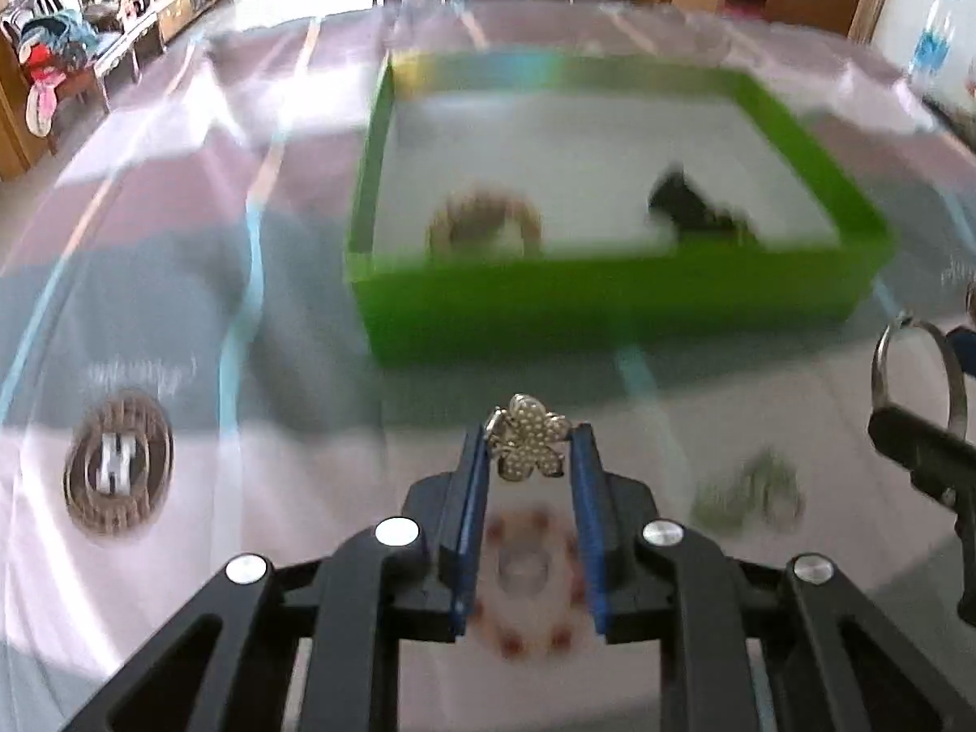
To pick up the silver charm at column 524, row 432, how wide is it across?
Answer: around 1.7 centimetres
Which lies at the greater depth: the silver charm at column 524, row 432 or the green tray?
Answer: the green tray
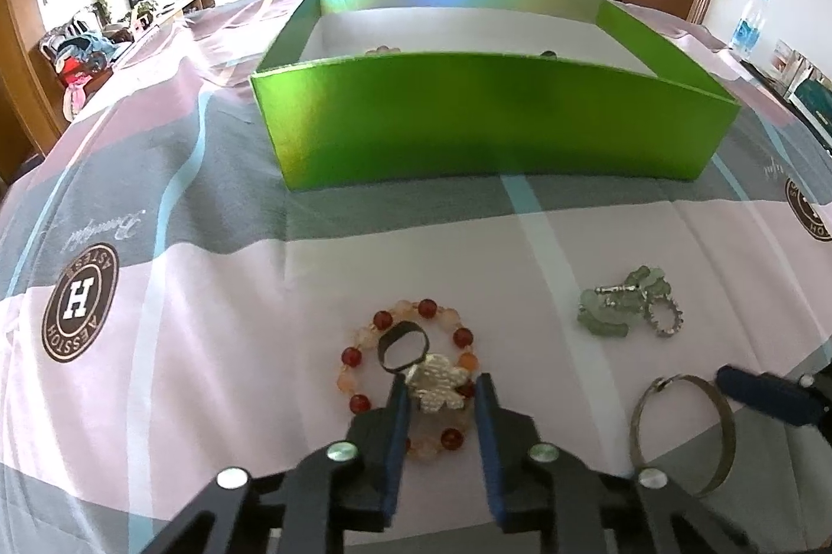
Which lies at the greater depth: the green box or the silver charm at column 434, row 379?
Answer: the green box
